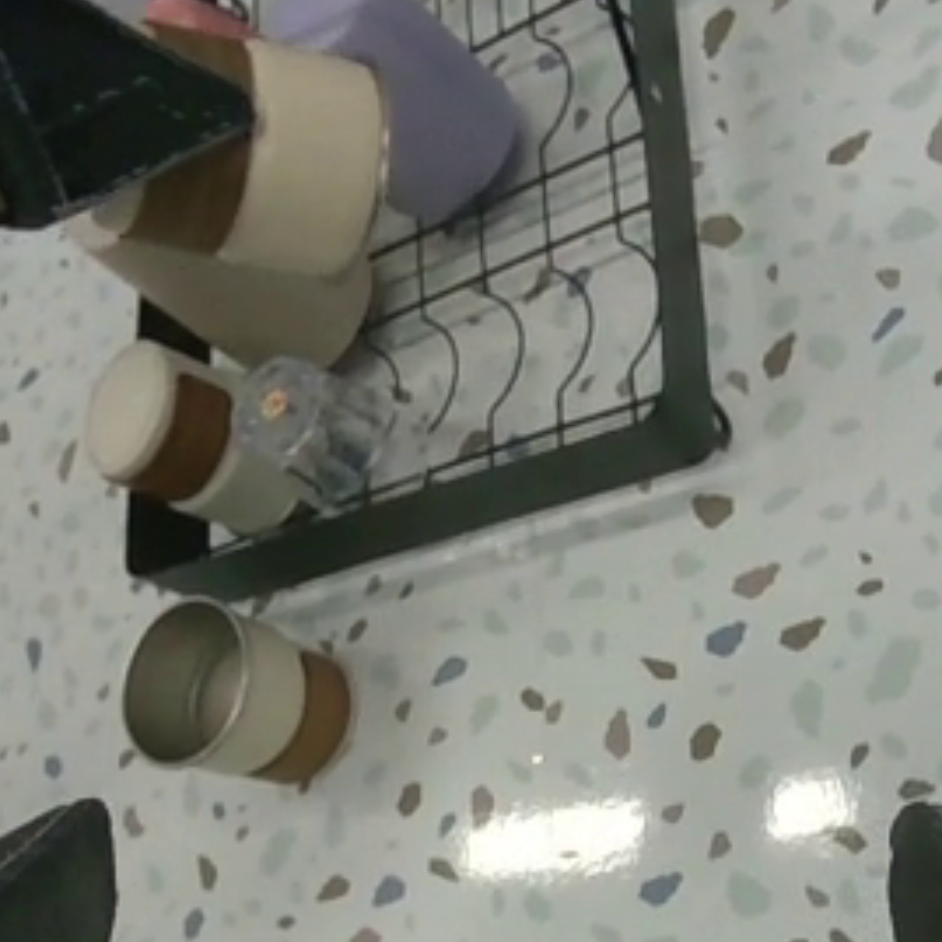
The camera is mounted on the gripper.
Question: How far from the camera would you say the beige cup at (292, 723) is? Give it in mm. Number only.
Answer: 614

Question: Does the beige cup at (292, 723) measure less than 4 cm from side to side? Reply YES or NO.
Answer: NO.

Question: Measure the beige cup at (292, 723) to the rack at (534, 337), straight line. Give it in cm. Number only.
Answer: 20.9

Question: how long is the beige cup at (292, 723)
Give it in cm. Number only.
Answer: 10.2

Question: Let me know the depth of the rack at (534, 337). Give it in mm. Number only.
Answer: 639

